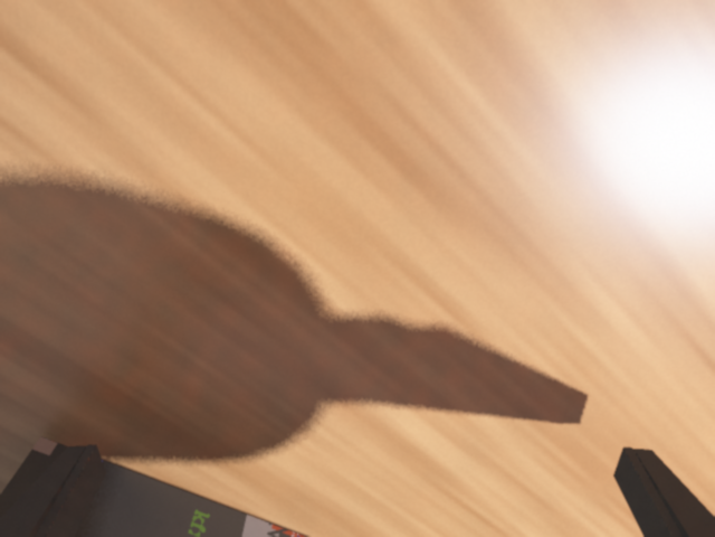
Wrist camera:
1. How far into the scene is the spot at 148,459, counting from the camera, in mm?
132 mm.
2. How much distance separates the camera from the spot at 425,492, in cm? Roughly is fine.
14 cm.
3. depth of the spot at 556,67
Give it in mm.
85 mm.
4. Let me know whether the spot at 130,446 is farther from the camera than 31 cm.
No.
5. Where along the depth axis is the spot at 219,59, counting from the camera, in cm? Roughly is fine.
9 cm.
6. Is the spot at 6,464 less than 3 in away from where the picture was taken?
No.
